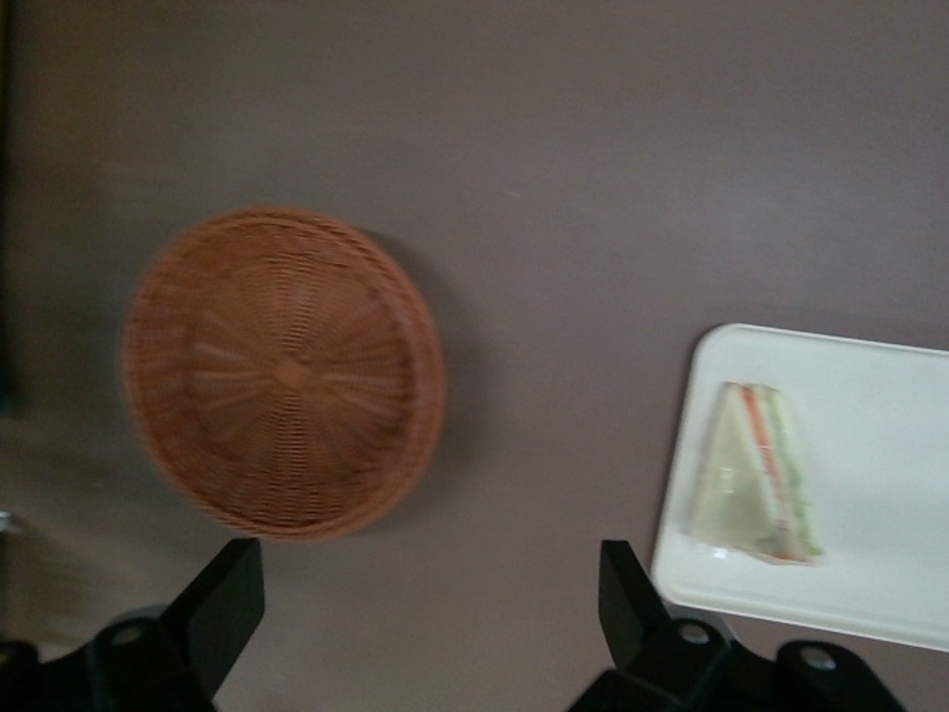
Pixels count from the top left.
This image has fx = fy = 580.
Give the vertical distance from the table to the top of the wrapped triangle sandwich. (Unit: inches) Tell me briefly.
Its top is 1 inch up.
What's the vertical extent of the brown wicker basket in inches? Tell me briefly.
It's 2 inches tall.
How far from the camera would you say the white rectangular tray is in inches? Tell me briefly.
Looks like 19 inches.
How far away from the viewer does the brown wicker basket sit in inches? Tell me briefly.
The brown wicker basket sits about 21 inches away.
